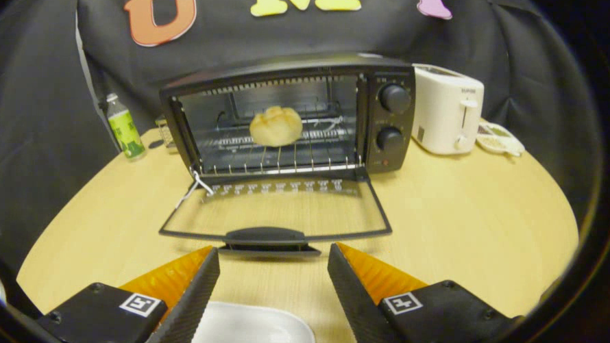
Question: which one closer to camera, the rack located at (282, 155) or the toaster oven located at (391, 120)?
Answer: the toaster oven

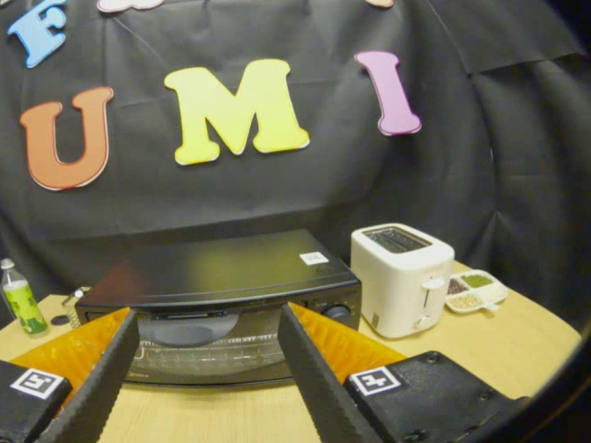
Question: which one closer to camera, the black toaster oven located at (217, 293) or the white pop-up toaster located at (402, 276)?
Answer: the black toaster oven

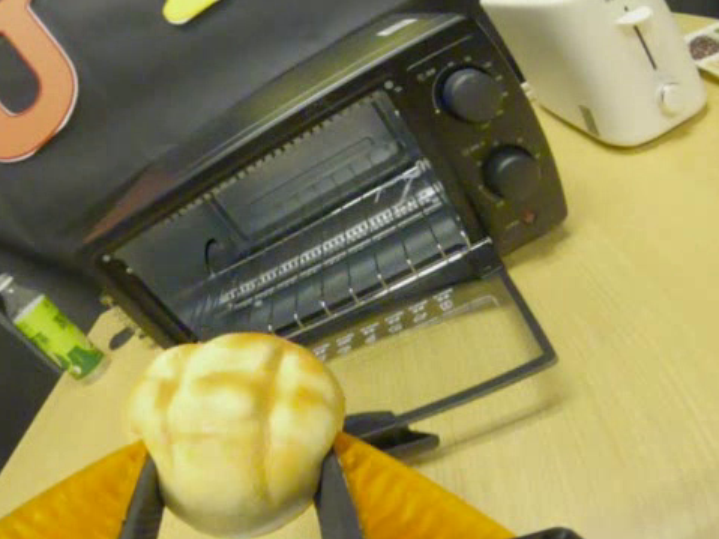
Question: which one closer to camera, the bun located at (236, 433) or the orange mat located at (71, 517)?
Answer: the orange mat

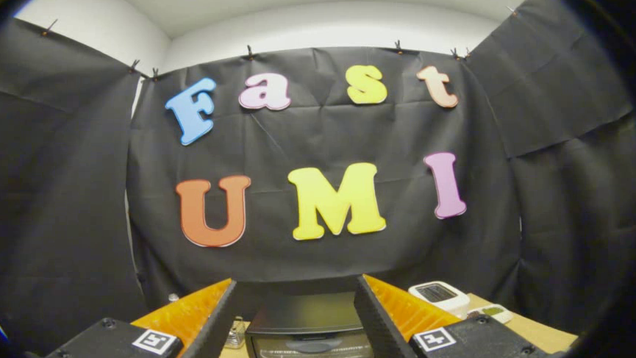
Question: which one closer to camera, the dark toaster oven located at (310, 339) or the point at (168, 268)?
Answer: the dark toaster oven located at (310, 339)

